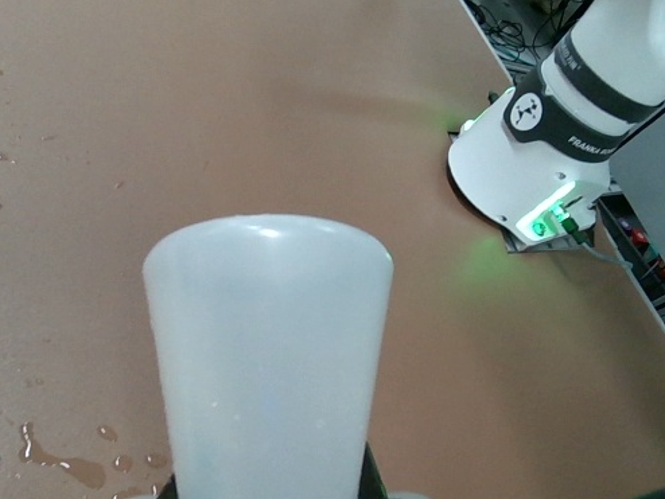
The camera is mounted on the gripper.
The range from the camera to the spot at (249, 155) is 0.52 m.
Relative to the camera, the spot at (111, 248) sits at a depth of 0.40 m.
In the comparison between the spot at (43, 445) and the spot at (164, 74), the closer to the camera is the spot at (43, 445).
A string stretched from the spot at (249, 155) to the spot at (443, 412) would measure 0.30 m.
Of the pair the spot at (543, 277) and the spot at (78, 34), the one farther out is the spot at (543, 277).
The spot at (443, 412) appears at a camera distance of 0.44 m.
